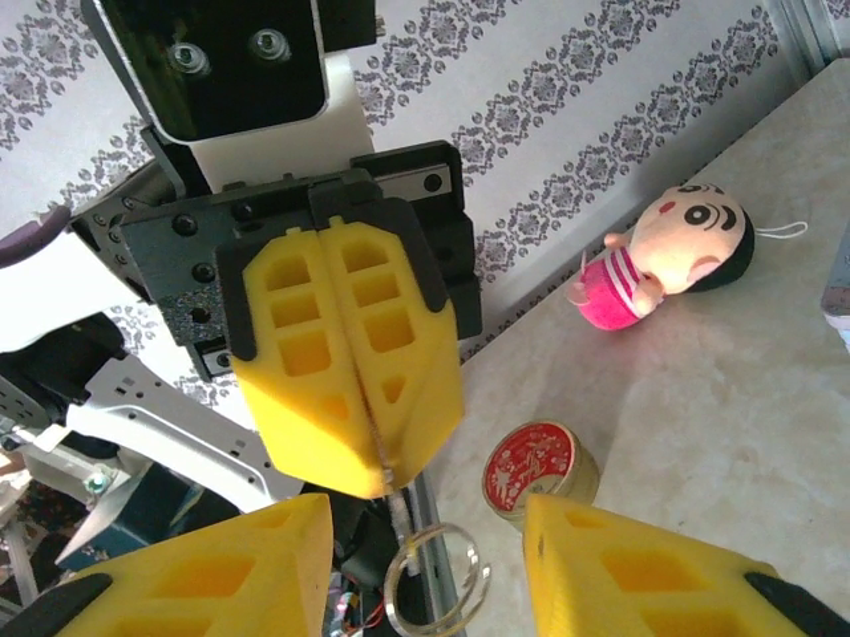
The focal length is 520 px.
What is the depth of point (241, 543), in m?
0.072
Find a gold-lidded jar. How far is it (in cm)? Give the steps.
Pixel: (541, 458)
Opposite edges: (483, 491), (588, 452)
Apparent span = √((588 - 483)² + (491 - 452)²) = 112 px
Physical span ≈ 10.0 cm
Distance = focal length × physical span / apparent span = 520 × 10.0 / 112 = 46.4 cm
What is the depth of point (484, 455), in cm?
57.2
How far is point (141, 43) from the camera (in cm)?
11.0
